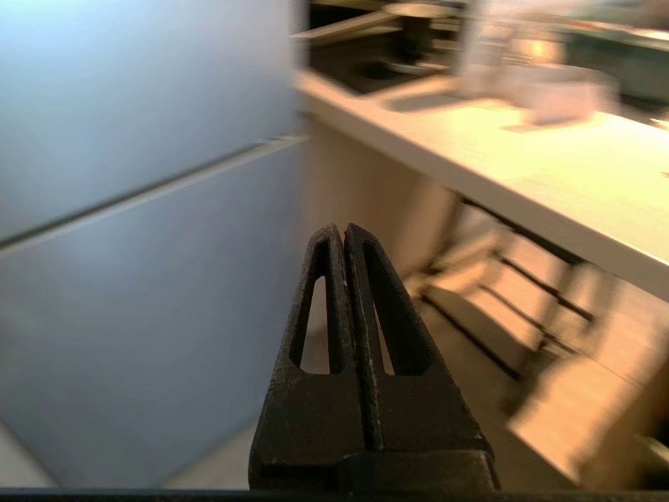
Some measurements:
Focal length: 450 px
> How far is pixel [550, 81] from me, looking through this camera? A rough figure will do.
around 0.76 m
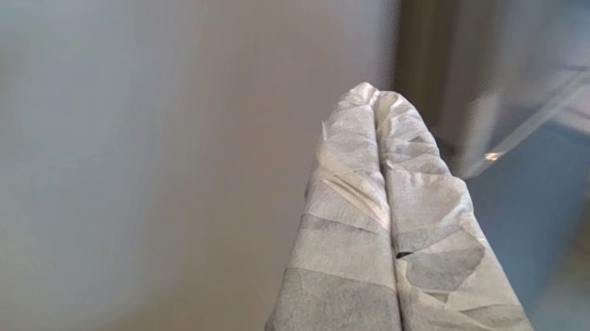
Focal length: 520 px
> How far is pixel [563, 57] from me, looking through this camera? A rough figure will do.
around 0.55 m
